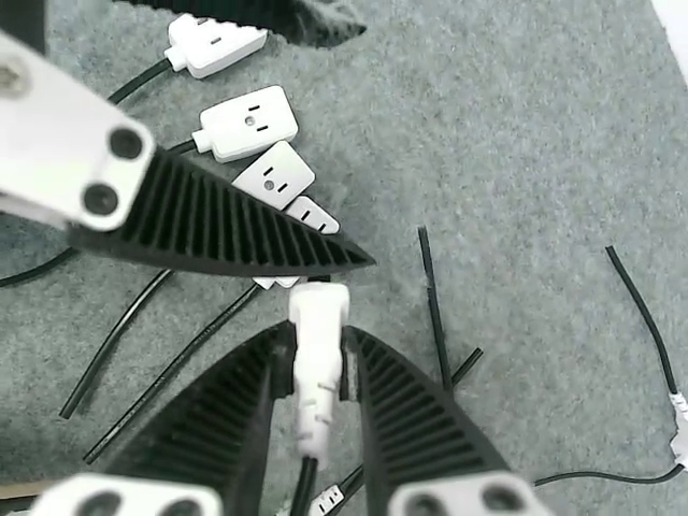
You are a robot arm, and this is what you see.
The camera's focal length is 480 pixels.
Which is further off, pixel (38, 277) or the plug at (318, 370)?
Pixel (38, 277), I'd say.
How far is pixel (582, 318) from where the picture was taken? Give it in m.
Depth: 0.363 meters.
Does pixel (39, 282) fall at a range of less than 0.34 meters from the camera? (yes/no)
Yes.
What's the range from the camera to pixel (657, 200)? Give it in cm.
Somewhere near 39.2 centimeters.
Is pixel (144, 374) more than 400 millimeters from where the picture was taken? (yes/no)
No.
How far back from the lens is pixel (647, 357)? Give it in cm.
Pixel (647, 357) sits about 38.1 centimeters away.
